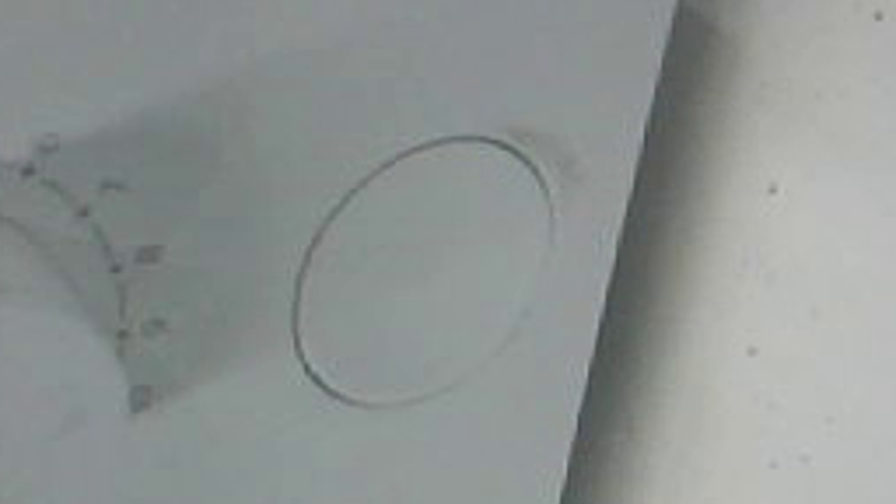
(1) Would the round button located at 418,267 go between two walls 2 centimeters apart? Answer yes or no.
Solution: No
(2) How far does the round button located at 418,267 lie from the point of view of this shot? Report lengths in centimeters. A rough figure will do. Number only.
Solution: 20
